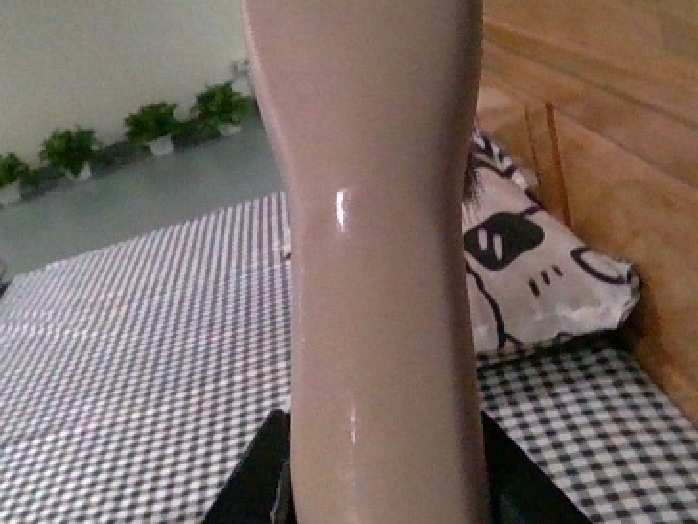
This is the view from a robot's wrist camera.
Q: How far does the camera sit from the surface at <33, 371> in m?
A: 1.27
Q: Estimate the camera's range to the brush at <371, 185>. Measure in m.
A: 0.10
Q: How far is the surface at <388, 475> located from the brush at <371, 185> in m?
A: 0.04
Q: Is it the case that the surface at <566, 465> is closer to the camera than the surface at <87, 501>?
A: yes
Q: Identify the one closer to the camera: the surface at <319, 246> or the surface at <660, 384>.
A: surface at <319, 246>
